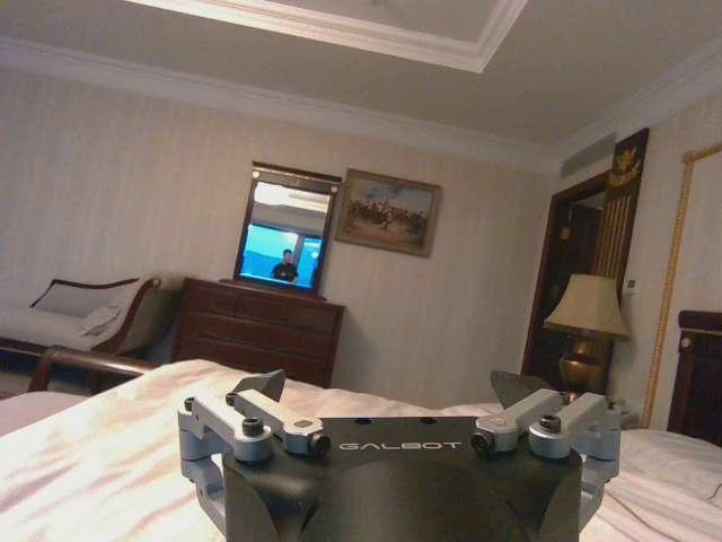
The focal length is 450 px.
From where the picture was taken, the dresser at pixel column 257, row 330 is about 3.10 m away.
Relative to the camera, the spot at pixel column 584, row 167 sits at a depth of 3.26 m.
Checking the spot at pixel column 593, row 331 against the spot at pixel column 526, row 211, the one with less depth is the spot at pixel column 593, row 331.
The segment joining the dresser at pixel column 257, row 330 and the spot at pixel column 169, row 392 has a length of 1.83 m.
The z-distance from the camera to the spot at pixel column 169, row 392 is 1.29 m.
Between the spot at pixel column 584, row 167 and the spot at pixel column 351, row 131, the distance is 1.82 m.
